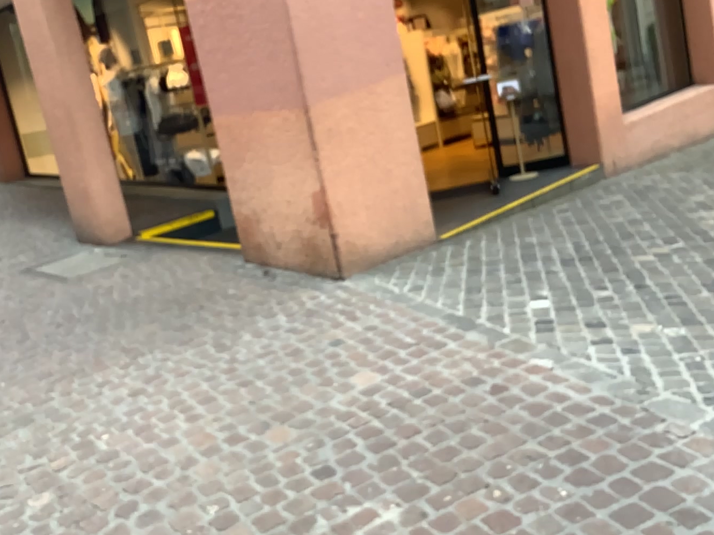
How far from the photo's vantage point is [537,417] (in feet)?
10.1

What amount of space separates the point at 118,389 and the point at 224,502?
1.32m

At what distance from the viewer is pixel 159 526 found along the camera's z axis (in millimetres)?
2847

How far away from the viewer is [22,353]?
15.7ft

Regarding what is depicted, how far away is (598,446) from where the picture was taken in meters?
2.84

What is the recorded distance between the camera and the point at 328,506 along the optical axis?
2.79 metres

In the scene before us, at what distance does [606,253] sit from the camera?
199 inches

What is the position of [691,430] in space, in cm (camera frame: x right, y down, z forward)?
(106, 52, 285)

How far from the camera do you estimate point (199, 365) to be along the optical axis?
4160 millimetres

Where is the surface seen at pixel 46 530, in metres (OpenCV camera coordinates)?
(-1.06, 0.90, 2.94)

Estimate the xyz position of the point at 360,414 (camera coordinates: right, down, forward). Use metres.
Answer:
(0.01, 0.57, 3.38)

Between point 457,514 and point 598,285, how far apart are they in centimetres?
215

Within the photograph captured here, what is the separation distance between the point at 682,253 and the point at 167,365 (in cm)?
285

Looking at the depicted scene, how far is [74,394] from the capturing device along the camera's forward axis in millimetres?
4081

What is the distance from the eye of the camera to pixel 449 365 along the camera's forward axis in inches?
145

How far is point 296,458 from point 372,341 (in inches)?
42.4
